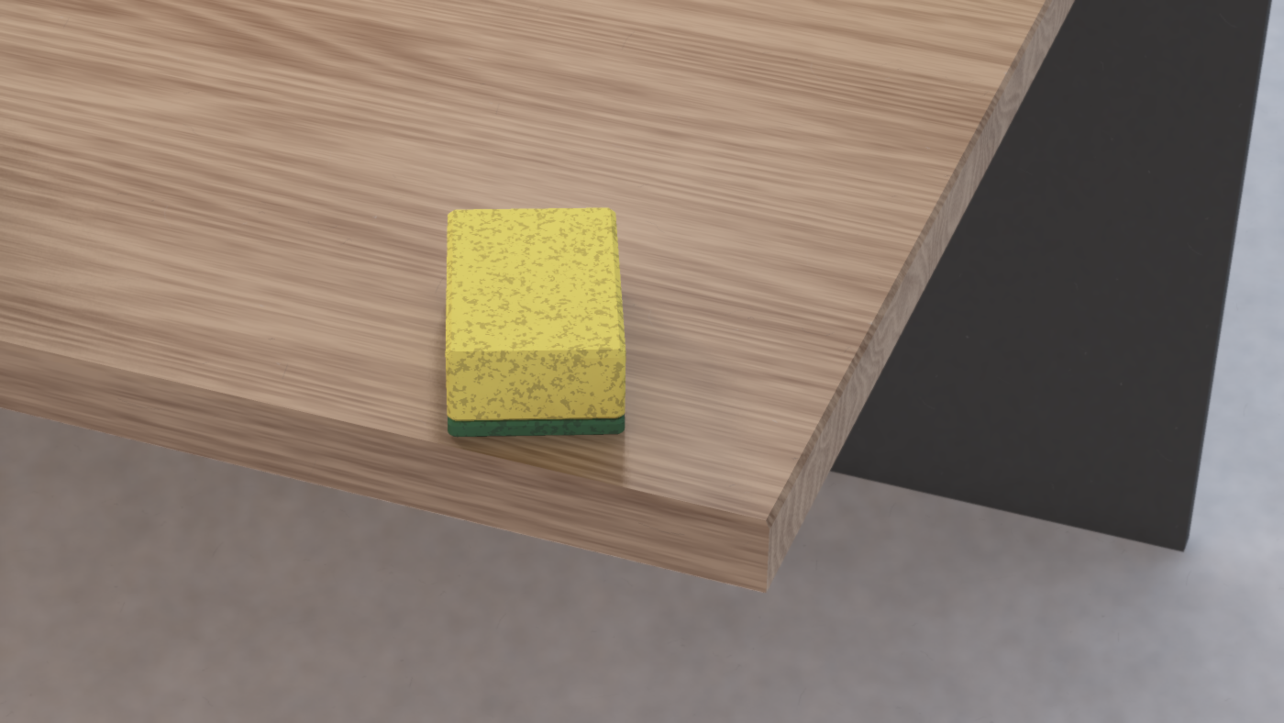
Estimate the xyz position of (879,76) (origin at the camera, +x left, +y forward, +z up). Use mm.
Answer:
(-95, 1189, 115)

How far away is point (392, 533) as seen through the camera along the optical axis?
2.298 m

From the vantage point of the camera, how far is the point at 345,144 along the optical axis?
113.9 centimetres

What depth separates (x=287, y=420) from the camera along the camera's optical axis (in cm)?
99.8

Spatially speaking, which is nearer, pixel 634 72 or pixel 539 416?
pixel 539 416

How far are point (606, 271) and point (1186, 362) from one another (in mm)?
1262

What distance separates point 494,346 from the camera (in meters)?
0.970

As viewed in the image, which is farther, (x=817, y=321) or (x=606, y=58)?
(x=606, y=58)

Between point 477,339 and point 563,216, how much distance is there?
81 millimetres

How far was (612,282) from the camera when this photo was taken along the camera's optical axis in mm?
1002

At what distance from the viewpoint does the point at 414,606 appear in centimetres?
222.6

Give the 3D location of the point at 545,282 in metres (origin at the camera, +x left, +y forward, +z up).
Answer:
(0.033, 1.001, 0.027)

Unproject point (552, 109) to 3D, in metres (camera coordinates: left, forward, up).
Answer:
(0.035, 1.163, 0.099)

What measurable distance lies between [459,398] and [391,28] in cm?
28.6

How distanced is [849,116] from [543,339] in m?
0.238

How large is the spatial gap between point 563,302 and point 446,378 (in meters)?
0.049

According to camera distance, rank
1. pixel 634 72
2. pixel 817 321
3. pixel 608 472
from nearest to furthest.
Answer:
pixel 608 472, pixel 817 321, pixel 634 72

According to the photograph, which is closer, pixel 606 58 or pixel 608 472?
pixel 608 472

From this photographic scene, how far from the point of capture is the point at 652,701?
2.142m

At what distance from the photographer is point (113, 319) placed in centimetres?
103.9

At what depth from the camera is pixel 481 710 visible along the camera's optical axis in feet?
6.994

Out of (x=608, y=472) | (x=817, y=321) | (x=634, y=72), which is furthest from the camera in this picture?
(x=634, y=72)

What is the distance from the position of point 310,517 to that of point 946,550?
19.59 inches
